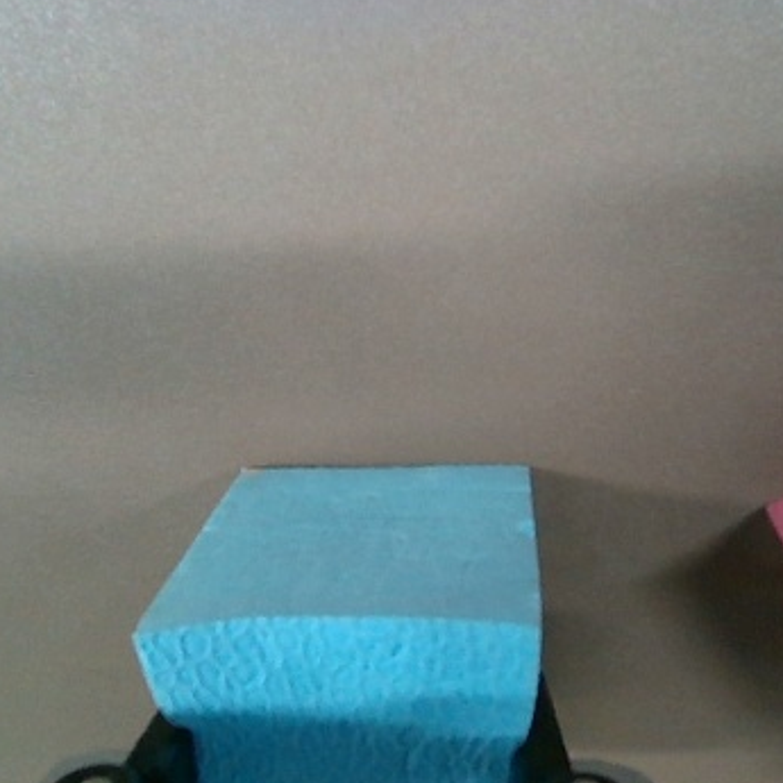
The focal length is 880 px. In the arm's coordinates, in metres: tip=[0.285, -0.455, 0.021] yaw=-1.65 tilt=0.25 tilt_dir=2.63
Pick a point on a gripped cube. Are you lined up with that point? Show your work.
Gripped cube: at (357, 629)
Going straight down, the gripper lands at: (362, 741)
Offset right in the picture ≈ 0.007 m
Offset up in the picture ≈ 0.044 m
Picture right, in the arm's axes = (cos(yaw), sin(yaw)) = (cos(-1.65), sin(-1.65)) = (-0.079, -0.997)
Picture up, in the arm's axes = (-sin(yaw), cos(yaw)) = (0.997, -0.079)
Move = offset right · picture right + offset up · picture up = 0.007 · (-0.079, -0.997) + 0.044 · (0.997, -0.079) = (0.043, -0.010) m
Target = tip + move = (0.285, -0.455) + (0.043, -0.010) = (0.328, -0.465) m
Distance to move = √(0.043² + (-0.010)²) = 0.044 m
Lined up (within 0.02 m)? 0.044 ≥ 0.02, so no
